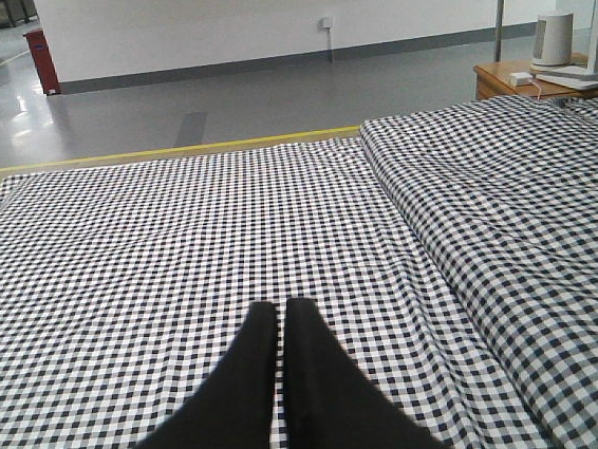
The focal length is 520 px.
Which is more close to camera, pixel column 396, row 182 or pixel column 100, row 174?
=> pixel column 396, row 182
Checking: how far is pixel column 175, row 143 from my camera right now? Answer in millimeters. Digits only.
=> 3064
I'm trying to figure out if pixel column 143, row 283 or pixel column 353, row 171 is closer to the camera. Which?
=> pixel column 143, row 283
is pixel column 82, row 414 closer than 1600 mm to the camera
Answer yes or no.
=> Yes
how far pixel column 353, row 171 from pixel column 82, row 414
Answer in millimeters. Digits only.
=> 806
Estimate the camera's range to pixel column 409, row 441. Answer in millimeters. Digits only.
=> 67
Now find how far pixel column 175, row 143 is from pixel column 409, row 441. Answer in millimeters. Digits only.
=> 3129
